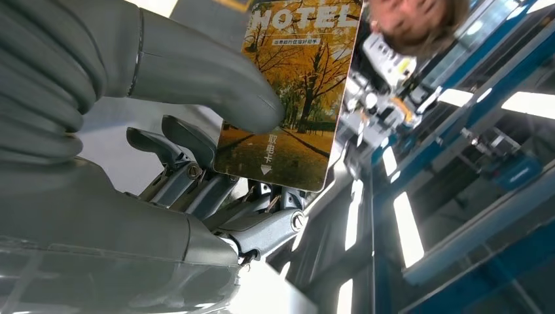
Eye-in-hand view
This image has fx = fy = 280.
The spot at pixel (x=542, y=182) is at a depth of 148.0 centimeters.
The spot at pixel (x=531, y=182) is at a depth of 148.4 centimeters.
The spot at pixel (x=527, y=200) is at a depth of 151.6 centimeters.
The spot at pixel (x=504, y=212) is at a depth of 159.8 centimeters.
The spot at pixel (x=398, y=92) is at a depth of 165.0 centimeters.
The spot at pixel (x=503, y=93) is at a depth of 250.2 centimeters.
